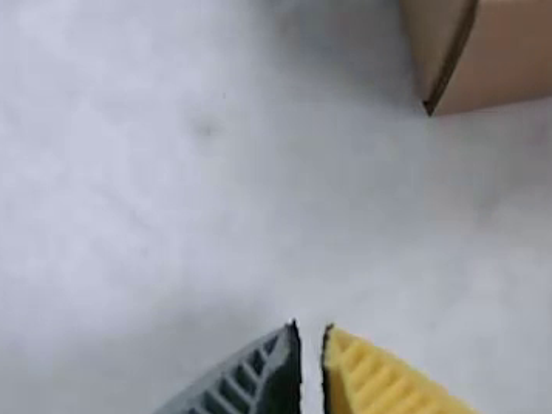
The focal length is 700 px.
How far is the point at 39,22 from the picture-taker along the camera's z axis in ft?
0.532

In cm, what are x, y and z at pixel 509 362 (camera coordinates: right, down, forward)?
(4.9, 3.3, 14.3)

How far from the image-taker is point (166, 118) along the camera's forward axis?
157 mm

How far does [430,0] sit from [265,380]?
0.074m

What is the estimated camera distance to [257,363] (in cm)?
11.7

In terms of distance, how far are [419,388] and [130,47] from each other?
9.9cm

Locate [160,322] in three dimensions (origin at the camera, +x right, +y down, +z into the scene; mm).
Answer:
(-24, 24, 148)

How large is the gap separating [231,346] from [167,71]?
62mm

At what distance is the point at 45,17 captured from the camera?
0.532 feet

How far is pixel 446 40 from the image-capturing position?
0.121 meters

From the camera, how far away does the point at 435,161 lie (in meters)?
0.152

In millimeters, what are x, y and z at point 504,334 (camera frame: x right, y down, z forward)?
(49, 27, 144)

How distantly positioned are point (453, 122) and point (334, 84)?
2.8 cm

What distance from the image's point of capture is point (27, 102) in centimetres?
15.9

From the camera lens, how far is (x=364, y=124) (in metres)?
0.154

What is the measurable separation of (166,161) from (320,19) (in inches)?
1.87

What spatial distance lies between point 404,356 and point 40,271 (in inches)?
3.07

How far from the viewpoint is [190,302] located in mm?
149
